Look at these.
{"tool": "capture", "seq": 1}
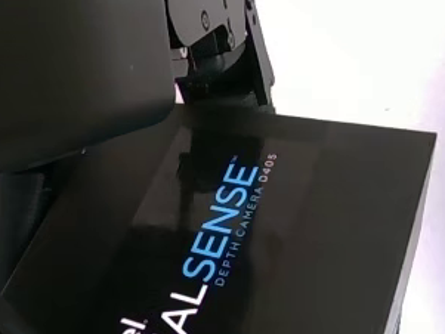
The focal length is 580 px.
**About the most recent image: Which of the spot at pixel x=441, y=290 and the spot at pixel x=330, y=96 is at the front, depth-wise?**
The spot at pixel x=441, y=290

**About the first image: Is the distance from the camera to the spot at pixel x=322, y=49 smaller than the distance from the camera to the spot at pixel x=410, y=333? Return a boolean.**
False

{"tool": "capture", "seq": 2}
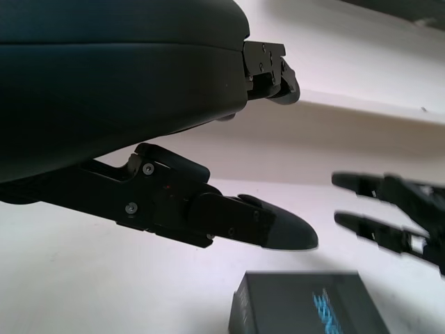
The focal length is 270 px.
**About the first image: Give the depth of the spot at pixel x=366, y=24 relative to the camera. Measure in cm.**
32.4cm

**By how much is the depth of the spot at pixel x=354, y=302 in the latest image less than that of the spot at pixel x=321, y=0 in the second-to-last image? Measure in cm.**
13.4cm

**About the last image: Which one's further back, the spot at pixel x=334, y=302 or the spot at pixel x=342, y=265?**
The spot at pixel x=342, y=265

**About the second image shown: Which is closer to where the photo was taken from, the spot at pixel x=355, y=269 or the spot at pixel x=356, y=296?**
The spot at pixel x=356, y=296

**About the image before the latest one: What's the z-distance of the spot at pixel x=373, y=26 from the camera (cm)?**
32.4cm

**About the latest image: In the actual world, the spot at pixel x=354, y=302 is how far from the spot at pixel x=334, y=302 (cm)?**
1.6cm

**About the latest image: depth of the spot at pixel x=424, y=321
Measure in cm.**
28.2cm

